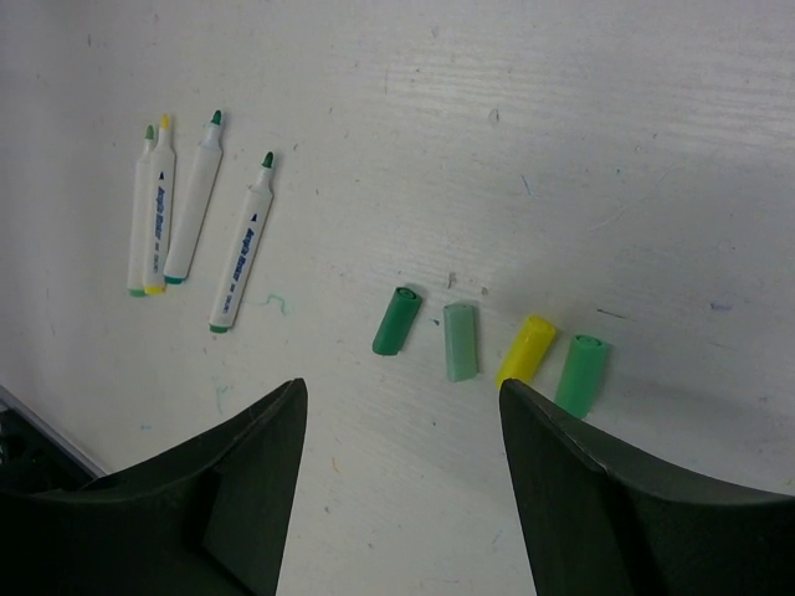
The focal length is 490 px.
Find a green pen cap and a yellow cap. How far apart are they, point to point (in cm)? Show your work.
Green pen cap: pixel (578, 388), depth ≈ 17.6 cm
Yellow cap: pixel (534, 340), depth ≈ 18.0 cm
Difference across the image ≈ 2.2 cm
Depth difference = 18.0 - 17.6 = 0.4 cm
Distance = √(difference across the image² + depth difference²) = √(2.2² + 0.4²) = 2.2 cm
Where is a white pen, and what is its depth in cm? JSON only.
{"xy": [257, 201], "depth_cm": 24.4}
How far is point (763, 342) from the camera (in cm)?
14.9
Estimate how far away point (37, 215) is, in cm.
39.7
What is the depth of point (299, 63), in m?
0.221
